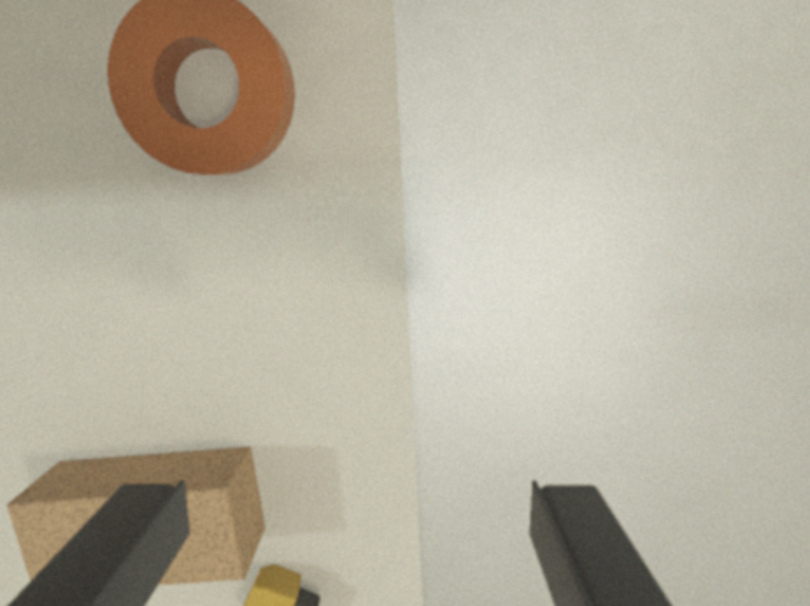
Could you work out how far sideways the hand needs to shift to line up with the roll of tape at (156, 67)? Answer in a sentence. The TCP must translate sideways to align with the roll of tape at (156, 67), by 0.083 m left.
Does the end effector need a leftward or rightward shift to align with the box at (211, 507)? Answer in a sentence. Relative to the gripper, the box at (211, 507) is on the left.
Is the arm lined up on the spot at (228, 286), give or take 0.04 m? No.
